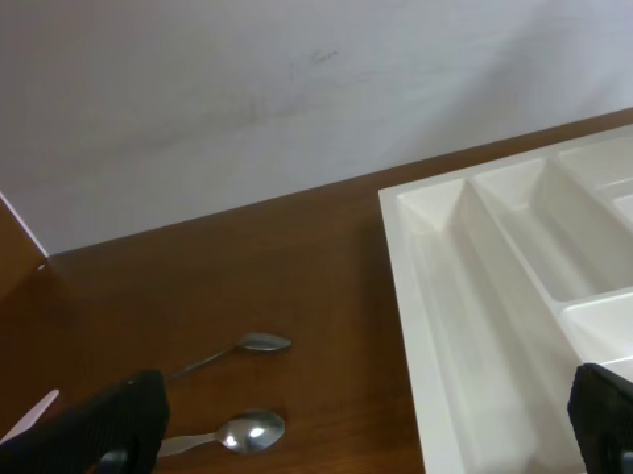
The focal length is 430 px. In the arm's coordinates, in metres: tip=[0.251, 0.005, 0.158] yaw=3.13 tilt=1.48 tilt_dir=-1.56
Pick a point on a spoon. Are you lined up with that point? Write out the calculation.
Spoon: at (252, 432)
Where the gripper would land if lowered vertically: below the picture
Gap right in the picture ≈ -0.120 m
Gap up in the picture ≈ 0.110 m
Picture right, in the arm's axes = (cos(yaw), sin(yaw)) = (cos(3.13), sin(3.13)) = (-1.000, 0.012)
Picture up, in the arm's axes = (-sin(yaw), cos(yaw)) = (-0.012, -1.000)
Move = gap right * picture right + gap up * picture up = -0.120 * (-1.000, 0.012) + 0.110 * (-0.012, -1.000) = (0.119, -0.111) m
New position = tip + move = (0.251, 0.005) + (0.119, -0.111) = (0.370, -0.106) m
Distance to move = sqrt(0.119^2 + (-0.111)^2) = 0.163 m
Lined up (within 0.02 m)? 0.163 >= 0.02, so no
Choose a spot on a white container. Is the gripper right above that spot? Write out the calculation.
White container: at (591, 250)
Where the gripper would land if lowered vertically: below the picture
Gap right in the picture ≈ 0.148 m
Gap up in the picture ≈ 0.235 m
Picture right, in the arm's axes = (cos(yaw), sin(yaw)) = (cos(3.13), sin(3.13)) = (-1.000, 0.012)
Picture up, in the arm's axes = (-sin(yaw), cos(yaw)) = (-0.012, -1.000)
Move = gap right * picture right + gap up * picture up = 0.148 * (-1.000, 0.012) + 0.235 * (-0.012, -1.000) = (-0.151, -0.233) m
New position = tip + move = (0.251, 0.005) + (-0.151, -0.233) = (0.100, -0.228) m
Distance to move = sqrt((-0.151)^2 + (-0.233)^2) = 0.278 m
Lined up (within 0.02 m)? 0.278 >= 0.02, so no
